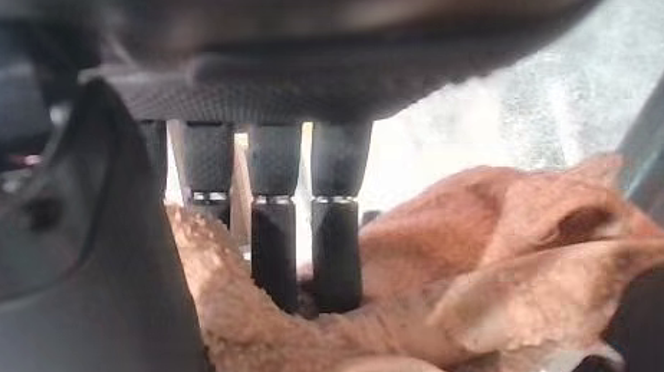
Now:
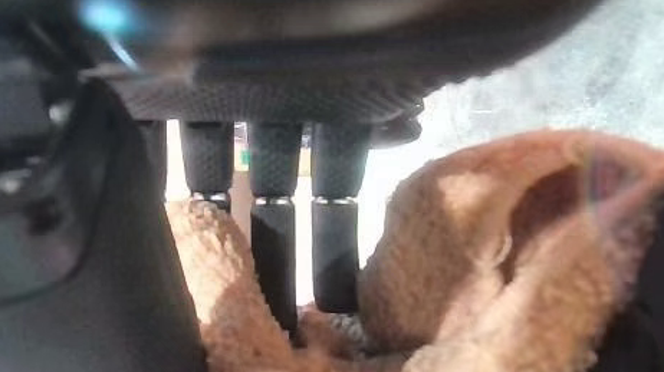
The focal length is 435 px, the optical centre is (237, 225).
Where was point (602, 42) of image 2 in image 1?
out of view
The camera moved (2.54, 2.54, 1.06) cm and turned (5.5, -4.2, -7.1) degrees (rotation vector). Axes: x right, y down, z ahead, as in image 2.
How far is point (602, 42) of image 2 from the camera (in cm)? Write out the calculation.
In image 1: out of view, so can't triangulate
Estimated depth ~ 56.6 cm
